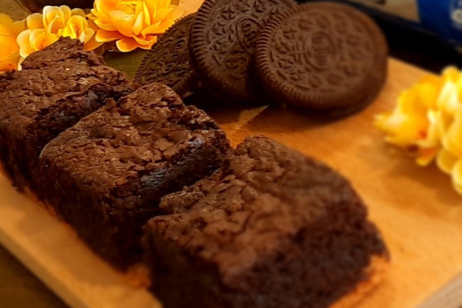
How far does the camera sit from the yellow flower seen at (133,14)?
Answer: Looks like 504 millimetres.
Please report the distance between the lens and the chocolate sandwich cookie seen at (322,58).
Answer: 355 millimetres or so.
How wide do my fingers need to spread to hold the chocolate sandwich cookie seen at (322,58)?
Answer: Close to 43 millimetres.
